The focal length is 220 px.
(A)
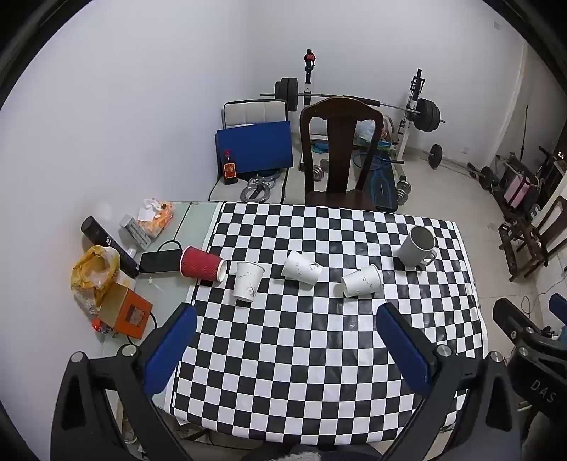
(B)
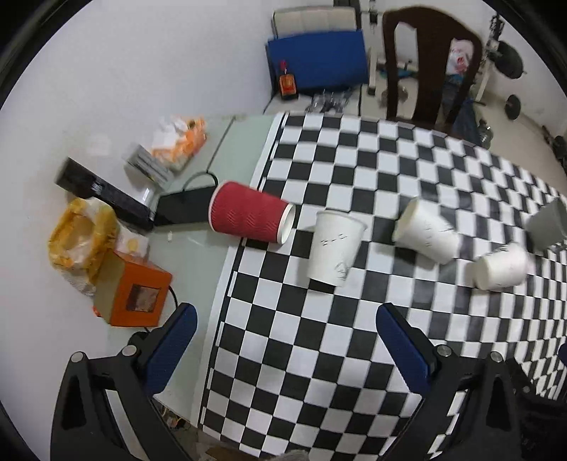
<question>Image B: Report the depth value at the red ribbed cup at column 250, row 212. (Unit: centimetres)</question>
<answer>Roughly 29.9 cm.</answer>
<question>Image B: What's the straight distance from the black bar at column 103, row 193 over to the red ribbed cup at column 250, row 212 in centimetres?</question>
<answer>Roughly 28.1 cm.</answer>
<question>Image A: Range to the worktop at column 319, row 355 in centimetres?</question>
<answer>Roughly 46.0 cm.</answer>
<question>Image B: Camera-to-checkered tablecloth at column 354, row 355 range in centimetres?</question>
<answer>Roughly 27.4 cm.</answer>
